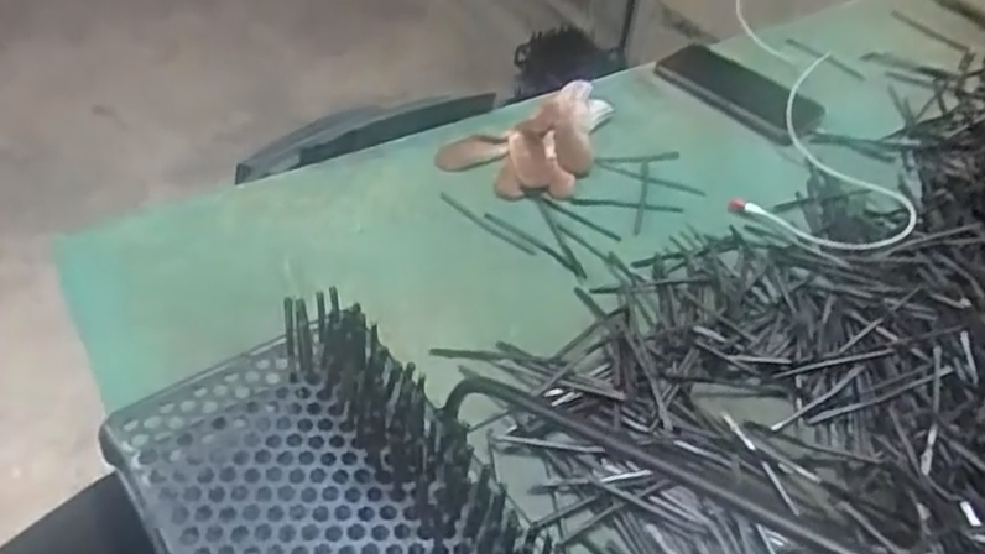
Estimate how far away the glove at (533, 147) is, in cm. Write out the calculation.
Opposite edges: (435, 164), (592, 85)
Physical span ≈ 15.9 cm
Span in the image = √((592 - 435)² + (164 - 85)²) = 176 px
Focal length ≈ 790 px
Depth = focal length × physical span / span in the image = 790 × 15.9 / 176 = 71.4 cm
